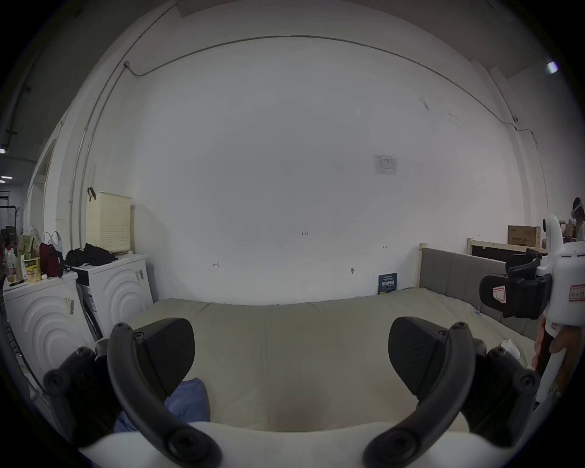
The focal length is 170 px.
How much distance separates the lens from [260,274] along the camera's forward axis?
115.6cm

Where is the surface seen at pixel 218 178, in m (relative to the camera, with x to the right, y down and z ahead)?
(-0.529, -0.405, 1.125)

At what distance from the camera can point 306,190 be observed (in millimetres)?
1147

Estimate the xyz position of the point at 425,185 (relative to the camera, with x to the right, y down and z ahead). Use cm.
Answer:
(114.0, -42.4, 116.5)

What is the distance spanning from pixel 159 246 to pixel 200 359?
1.030 m

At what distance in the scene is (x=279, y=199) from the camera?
3.752ft

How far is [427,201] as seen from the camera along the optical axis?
117.1 cm

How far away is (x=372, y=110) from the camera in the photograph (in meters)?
1.130

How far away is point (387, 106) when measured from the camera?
1.125m

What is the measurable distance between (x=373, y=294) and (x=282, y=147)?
128.6 cm

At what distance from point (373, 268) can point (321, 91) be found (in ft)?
4.912

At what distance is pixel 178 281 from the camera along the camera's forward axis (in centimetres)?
114.6

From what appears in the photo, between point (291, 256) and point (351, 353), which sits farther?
point (291, 256)

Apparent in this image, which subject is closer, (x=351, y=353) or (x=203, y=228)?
(x=351, y=353)

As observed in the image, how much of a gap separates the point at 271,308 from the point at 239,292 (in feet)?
0.922

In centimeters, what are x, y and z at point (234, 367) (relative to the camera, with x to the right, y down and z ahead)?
(-21.4, 49.1, 49.2)

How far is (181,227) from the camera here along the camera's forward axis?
113.2cm

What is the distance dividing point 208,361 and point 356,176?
4.497ft

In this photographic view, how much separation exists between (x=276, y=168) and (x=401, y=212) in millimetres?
996

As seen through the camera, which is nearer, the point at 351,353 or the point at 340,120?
the point at 351,353

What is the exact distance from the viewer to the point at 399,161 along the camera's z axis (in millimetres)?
1154
